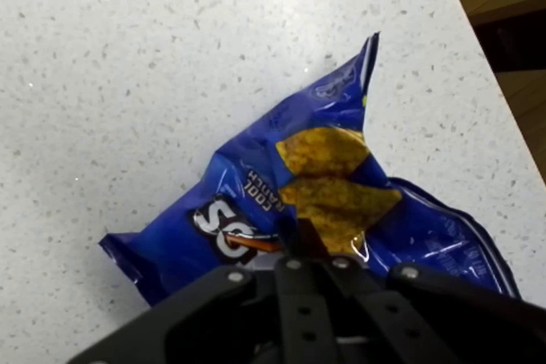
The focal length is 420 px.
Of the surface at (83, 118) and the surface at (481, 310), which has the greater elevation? the surface at (481, 310)
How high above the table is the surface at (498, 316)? 0.114 m
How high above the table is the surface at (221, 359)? 0.103 m
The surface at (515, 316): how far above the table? 0.115 m
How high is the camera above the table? 0.202 m
